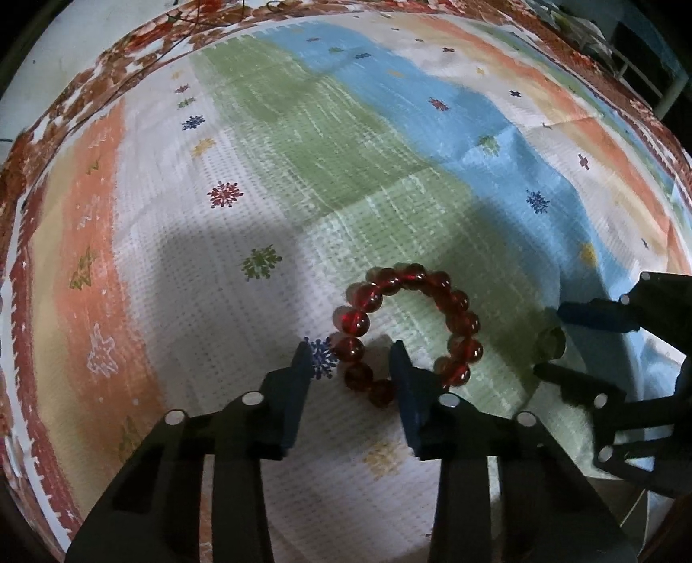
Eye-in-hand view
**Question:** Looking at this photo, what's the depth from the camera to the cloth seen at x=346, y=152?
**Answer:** The depth is 16.5 centimeters.

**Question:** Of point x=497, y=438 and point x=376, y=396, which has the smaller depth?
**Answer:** Pretty sure it's point x=497, y=438.

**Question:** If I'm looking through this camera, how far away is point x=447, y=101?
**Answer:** Its depth is about 19.1 centimeters.

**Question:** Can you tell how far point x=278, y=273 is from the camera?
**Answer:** Point x=278, y=273 sits about 13.4 centimeters away.

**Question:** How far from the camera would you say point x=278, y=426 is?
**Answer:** Depth: 6.5 centimeters.

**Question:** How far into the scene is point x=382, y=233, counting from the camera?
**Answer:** That's 14.4 centimeters.

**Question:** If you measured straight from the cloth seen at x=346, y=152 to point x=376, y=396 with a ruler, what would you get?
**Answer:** 15.1 centimeters

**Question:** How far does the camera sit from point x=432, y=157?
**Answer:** Depth: 16.6 centimeters.

